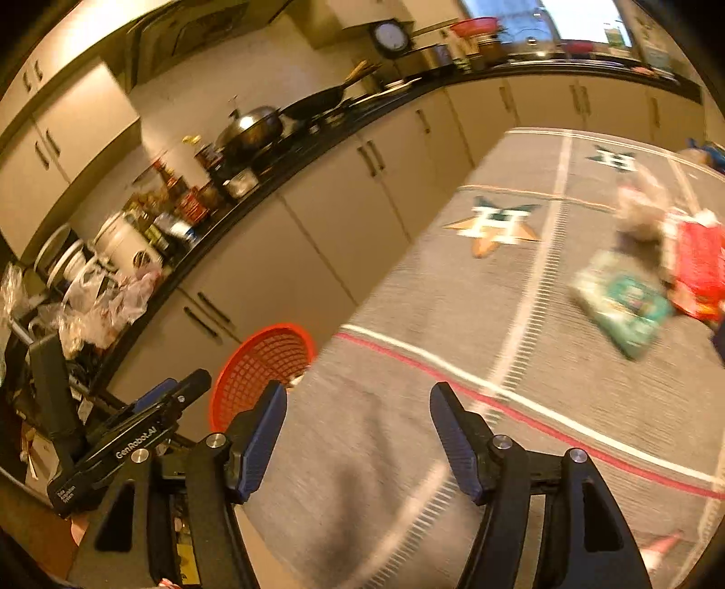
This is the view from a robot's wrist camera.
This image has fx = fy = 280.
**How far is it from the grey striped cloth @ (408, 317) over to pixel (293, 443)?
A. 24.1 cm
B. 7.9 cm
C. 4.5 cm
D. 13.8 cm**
D

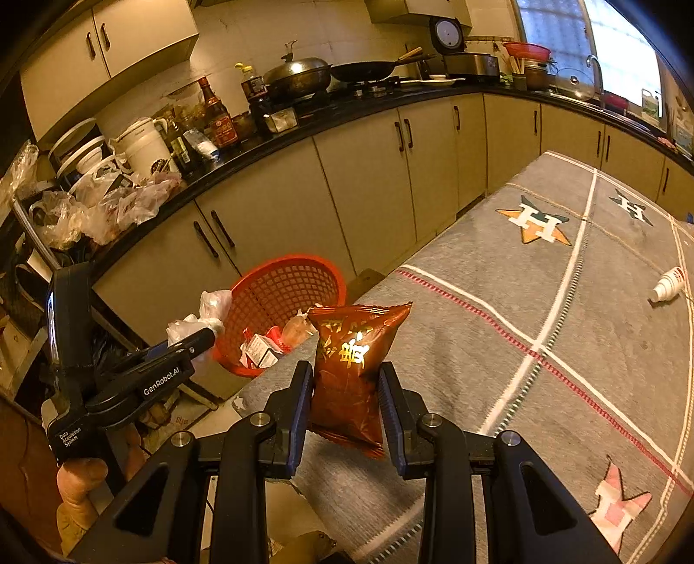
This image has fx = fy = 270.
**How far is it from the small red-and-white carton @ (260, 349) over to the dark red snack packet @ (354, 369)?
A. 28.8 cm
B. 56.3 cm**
A

